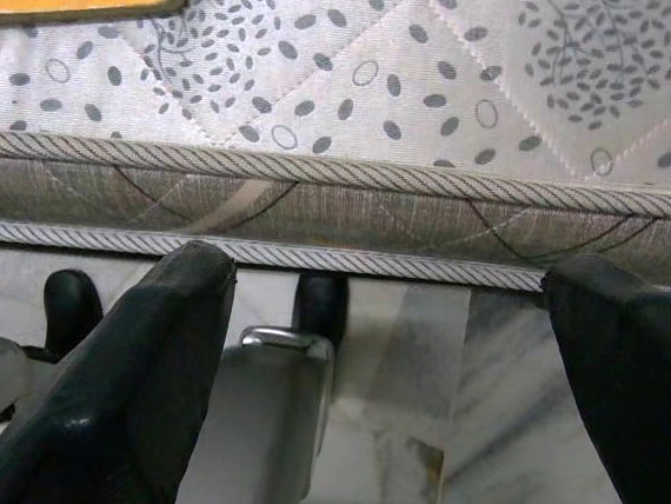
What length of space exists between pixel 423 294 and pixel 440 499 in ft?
0.974

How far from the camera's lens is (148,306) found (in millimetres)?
70

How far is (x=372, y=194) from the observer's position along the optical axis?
0.658 feet

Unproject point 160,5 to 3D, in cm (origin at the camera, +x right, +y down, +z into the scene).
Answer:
(-7.3, -10.3, 19.8)

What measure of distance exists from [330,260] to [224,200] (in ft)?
0.231

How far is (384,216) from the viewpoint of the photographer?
8.24 inches

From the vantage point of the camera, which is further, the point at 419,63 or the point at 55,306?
the point at 55,306

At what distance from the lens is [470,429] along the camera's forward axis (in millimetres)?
651

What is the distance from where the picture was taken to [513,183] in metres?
0.193

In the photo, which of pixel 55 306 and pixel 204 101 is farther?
pixel 55 306

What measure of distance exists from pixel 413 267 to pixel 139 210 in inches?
5.60

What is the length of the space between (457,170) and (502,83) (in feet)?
0.133

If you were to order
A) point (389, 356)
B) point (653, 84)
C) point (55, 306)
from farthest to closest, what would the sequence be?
point (389, 356) → point (55, 306) → point (653, 84)

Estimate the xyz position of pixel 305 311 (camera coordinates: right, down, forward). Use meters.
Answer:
(-0.040, 0.079, 0.623)

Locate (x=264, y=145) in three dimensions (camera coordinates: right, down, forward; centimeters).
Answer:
(-3.1, -4.6, 20.2)

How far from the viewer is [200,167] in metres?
0.203

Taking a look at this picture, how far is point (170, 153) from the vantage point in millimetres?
203

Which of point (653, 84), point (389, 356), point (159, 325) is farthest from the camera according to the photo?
point (389, 356)

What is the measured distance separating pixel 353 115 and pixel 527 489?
656mm

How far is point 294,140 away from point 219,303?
126 millimetres

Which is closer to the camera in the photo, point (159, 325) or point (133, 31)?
point (159, 325)

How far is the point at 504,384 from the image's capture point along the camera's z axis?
64.2 centimetres

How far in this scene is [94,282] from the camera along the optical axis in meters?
0.532
